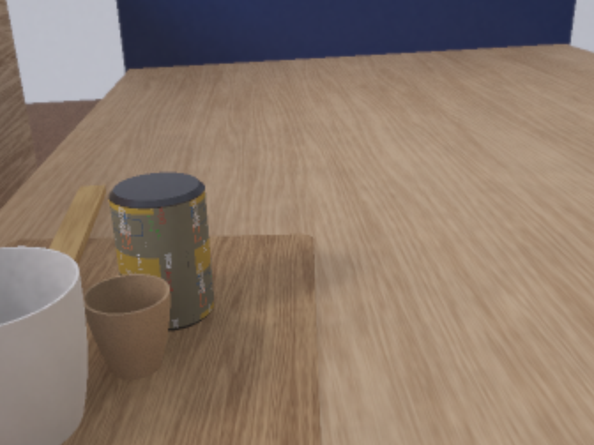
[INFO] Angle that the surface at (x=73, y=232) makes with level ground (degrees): 1
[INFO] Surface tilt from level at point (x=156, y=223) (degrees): 90
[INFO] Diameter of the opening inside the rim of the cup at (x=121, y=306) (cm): 5.6
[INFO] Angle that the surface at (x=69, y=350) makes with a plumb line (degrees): 4
